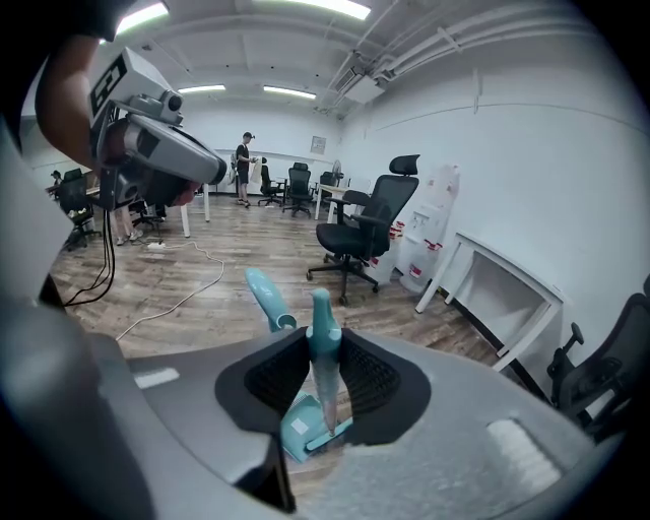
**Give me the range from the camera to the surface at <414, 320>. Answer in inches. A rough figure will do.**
The depth is 43 in.

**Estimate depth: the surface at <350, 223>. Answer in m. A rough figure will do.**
Roughly 1.78 m.

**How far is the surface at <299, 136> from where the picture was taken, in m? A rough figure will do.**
About 3.95 m from the camera.

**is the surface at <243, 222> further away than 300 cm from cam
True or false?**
false

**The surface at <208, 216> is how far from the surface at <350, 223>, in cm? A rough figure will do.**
It's about 227 cm.

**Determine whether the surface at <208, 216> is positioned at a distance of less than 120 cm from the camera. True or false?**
false

